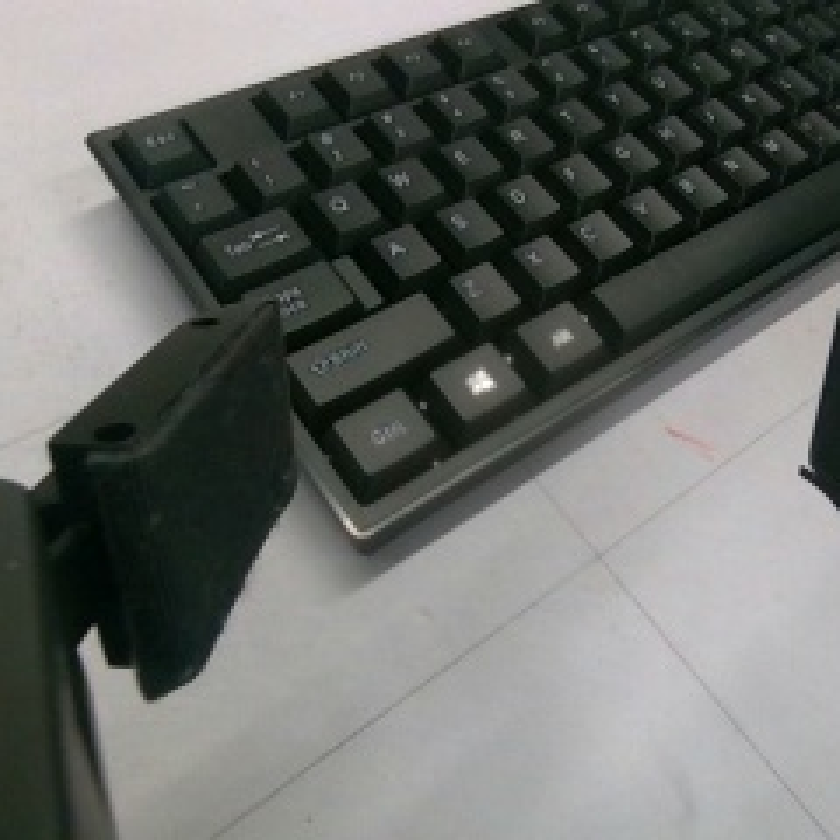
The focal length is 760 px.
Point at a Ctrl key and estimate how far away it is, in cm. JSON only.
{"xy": [383, 442], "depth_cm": 15.5}
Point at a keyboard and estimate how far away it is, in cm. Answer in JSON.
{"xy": [512, 197], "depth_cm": 19.6}
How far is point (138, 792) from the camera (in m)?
0.131
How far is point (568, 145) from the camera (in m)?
0.213
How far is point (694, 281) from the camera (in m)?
0.195
